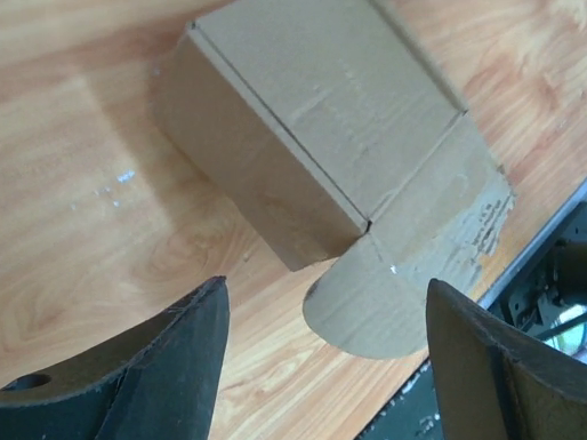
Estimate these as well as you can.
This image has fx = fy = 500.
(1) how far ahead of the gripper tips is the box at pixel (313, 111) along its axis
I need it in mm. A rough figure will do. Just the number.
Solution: 82
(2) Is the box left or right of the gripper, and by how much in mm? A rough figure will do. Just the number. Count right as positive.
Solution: -6
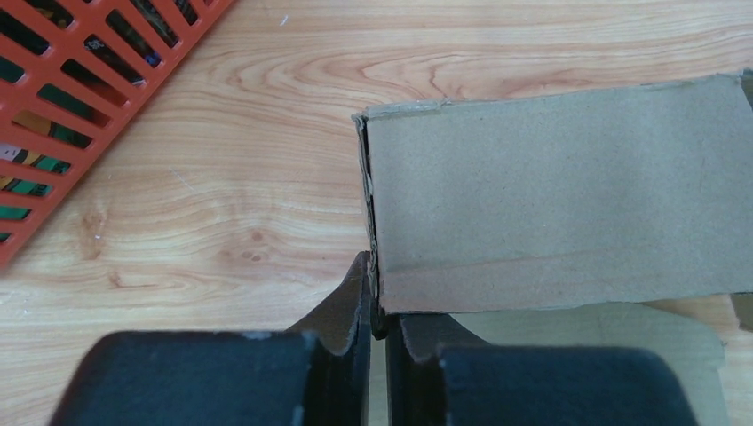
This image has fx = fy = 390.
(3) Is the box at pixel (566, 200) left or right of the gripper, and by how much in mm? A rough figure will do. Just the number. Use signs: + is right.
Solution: +48
